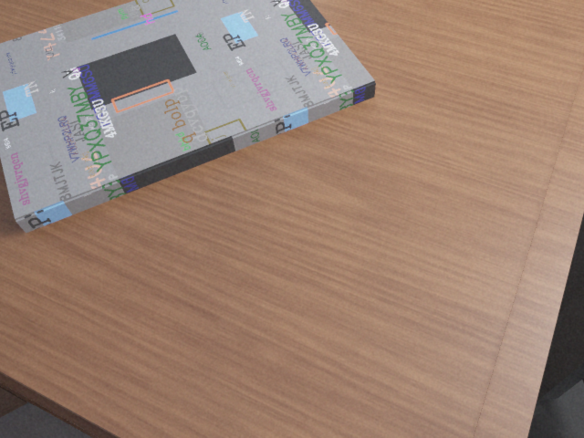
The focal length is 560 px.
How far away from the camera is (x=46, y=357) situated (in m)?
0.211

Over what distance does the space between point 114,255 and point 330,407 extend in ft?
0.358

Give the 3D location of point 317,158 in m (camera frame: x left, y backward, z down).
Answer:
(-0.012, -0.257, -0.028)

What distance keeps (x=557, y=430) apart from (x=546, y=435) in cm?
1.5

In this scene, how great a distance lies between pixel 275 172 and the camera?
9.97 inches

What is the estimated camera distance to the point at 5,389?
0.650 meters

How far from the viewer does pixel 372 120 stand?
267mm

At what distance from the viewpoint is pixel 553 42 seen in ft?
0.952

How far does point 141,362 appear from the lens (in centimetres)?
20.8

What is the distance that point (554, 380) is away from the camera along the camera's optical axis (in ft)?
2.003

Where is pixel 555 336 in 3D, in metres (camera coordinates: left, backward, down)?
(-0.283, -0.595, 0.126)

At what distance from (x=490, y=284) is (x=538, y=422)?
1.724 ft

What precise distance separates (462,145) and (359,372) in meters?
0.118

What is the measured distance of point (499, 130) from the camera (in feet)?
0.852

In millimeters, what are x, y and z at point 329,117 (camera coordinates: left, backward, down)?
(-18, -270, -49)

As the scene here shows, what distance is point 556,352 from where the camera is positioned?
23.53 inches

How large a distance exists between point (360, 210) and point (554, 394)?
1.745 feet
